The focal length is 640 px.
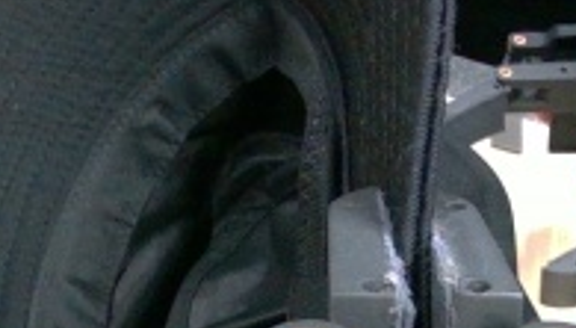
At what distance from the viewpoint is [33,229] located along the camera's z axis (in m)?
0.218

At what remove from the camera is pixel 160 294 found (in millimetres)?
232

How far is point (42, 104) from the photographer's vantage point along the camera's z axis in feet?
0.734

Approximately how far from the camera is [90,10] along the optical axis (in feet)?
0.729

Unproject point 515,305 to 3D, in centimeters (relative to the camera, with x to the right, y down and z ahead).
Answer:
(2.8, 1.7, 7.6)

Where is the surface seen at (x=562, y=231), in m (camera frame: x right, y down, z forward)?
(0.158, 0.039, 0.355)

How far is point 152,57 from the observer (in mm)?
228

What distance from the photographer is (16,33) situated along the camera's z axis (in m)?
0.220

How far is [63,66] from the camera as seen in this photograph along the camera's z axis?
224 millimetres

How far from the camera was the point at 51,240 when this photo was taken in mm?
219

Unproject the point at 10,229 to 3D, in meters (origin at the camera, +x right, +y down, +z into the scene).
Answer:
(-0.090, 0.022, 0.215)

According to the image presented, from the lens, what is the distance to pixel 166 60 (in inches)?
8.98
